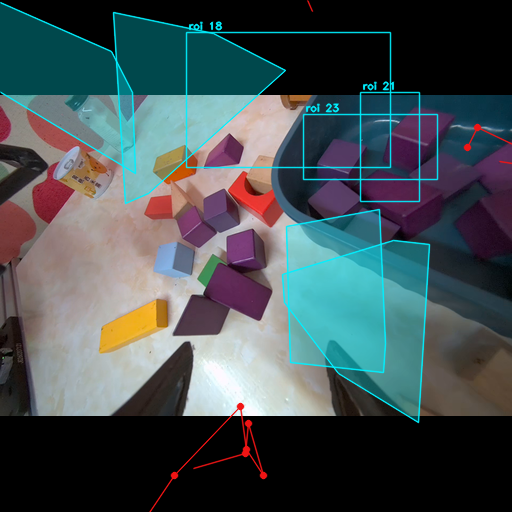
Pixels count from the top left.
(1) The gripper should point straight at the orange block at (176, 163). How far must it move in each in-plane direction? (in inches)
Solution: 4.8 inches left, 2.9 inches up.
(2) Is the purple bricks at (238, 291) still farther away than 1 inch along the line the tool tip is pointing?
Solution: Yes.
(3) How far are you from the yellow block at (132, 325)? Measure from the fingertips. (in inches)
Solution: 7.2 inches.
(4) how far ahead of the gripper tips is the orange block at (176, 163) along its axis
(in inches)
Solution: 8.9 inches.
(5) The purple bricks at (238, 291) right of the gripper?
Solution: No.
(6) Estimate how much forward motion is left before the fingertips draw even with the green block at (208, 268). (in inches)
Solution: 4.0 inches.
